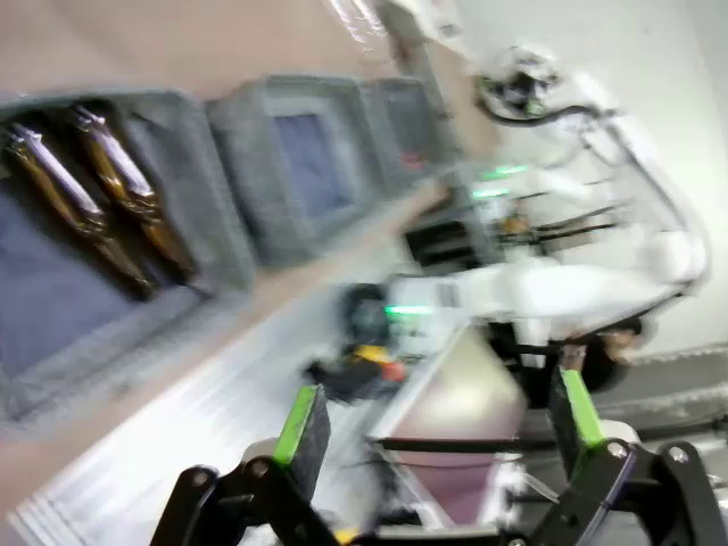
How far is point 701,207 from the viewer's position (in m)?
2.521

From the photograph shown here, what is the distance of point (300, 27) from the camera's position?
647 millimetres

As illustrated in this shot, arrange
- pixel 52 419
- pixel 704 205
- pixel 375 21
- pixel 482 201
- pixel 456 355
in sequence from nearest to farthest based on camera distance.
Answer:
pixel 52 419 < pixel 375 21 < pixel 456 355 < pixel 482 201 < pixel 704 205

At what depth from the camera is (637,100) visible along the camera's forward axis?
8.186 ft

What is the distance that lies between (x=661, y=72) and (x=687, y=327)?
7.272 feet

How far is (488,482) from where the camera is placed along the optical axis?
39.02 inches

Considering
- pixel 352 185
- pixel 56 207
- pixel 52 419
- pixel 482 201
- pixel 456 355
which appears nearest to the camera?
pixel 52 419

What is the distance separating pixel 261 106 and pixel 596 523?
0.431 meters

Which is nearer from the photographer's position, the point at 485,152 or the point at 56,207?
the point at 56,207

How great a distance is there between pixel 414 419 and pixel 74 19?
954 mm

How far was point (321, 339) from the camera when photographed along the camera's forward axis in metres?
0.791

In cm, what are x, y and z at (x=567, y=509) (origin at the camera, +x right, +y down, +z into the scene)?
(4.1, 4.7, 6.8)

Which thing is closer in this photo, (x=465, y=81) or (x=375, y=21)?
(x=375, y=21)

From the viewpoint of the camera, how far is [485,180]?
6.748 feet

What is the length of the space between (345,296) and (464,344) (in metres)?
0.487

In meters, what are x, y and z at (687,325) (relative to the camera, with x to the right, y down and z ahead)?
(2.921, 0.419, 2.902)

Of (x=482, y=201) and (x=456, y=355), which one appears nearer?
(x=456, y=355)

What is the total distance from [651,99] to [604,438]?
137.99 inches

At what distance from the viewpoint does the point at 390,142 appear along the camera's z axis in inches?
27.74

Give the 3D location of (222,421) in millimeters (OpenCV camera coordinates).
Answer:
(-213, 212, 567)

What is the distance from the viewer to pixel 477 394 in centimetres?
111.5

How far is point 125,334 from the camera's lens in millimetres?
334

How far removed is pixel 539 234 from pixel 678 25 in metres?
2.254
